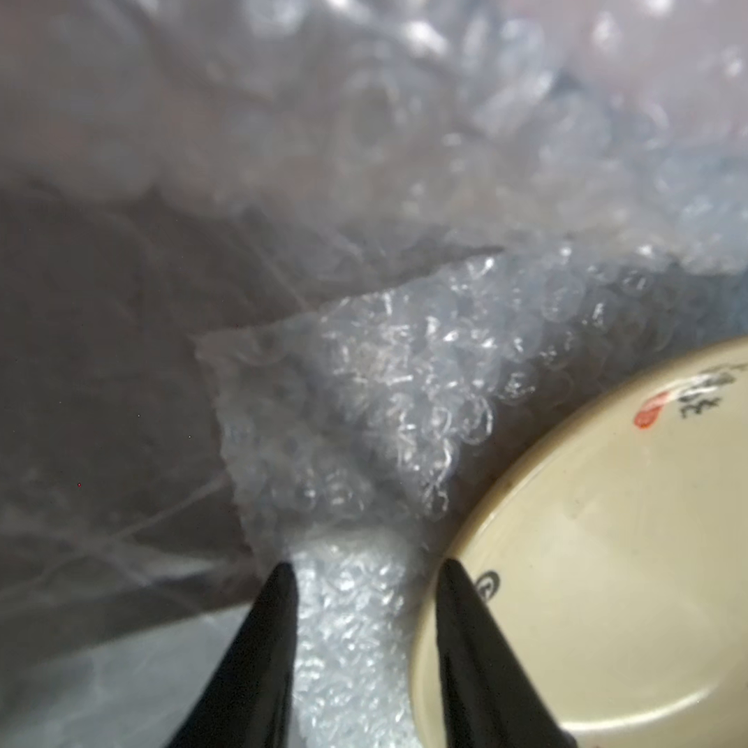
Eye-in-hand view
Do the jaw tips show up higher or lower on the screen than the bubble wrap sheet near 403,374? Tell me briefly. The jaw tips are lower in the photo.
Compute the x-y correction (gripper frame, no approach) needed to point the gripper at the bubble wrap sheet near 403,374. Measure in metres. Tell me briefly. It's 0.006 meters to the right and 0.040 meters up.
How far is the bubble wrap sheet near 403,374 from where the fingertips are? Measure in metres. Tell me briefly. My estimate: 0.042 meters.
